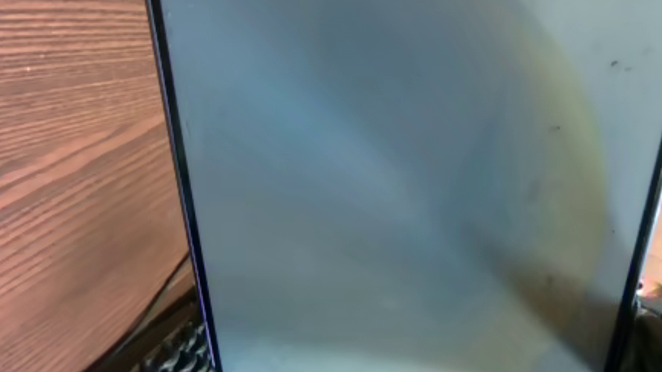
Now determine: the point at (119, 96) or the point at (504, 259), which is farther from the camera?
the point at (119, 96)
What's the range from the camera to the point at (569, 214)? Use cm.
7.6 cm
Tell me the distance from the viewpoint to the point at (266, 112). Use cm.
7.5 cm
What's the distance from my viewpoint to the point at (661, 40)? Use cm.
6.2 cm
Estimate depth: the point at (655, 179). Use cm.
7.0 cm
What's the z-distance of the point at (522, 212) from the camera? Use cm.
7.7 cm
